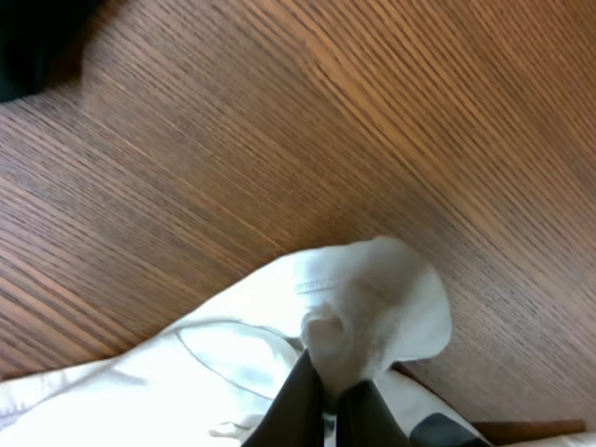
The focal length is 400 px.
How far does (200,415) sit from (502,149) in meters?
0.168

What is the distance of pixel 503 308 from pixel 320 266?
9.2 centimetres

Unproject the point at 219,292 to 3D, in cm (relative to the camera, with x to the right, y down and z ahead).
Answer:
(-3.2, 2.8, 16.7)

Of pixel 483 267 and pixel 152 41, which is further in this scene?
pixel 483 267

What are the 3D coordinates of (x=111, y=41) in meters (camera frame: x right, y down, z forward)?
(-0.061, -0.059, 0.136)

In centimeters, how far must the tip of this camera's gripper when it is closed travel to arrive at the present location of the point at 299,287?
6.8

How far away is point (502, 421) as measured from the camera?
20.3cm

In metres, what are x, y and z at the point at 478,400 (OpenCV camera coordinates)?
(0.092, 0.090, 0.197)

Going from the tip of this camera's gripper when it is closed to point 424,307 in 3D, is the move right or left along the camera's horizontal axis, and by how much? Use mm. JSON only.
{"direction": "right", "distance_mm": 48}

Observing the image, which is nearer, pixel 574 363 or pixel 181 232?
pixel 181 232

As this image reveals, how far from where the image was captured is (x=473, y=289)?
17.6 centimetres

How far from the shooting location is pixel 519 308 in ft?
0.595

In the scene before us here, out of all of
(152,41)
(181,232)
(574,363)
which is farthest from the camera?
(574,363)

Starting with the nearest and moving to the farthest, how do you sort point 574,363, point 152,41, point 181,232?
point 152,41, point 181,232, point 574,363

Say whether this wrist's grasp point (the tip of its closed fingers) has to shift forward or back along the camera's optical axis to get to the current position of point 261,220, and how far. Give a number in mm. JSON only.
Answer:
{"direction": "forward", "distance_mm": 64}

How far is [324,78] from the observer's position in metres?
0.144

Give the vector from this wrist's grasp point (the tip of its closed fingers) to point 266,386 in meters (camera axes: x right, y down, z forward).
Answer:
(-0.020, 0.033, 0.072)

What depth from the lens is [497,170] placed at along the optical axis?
0.159 metres

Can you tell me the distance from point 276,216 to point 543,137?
0.113 meters

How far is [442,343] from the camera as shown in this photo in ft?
0.601

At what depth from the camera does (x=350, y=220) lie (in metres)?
0.162

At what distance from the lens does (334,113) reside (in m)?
0.148

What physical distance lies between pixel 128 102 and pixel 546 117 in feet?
0.519

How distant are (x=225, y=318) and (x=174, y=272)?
27 mm

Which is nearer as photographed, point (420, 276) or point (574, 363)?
point (420, 276)

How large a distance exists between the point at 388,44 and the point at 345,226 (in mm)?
70

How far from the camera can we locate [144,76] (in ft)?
0.461
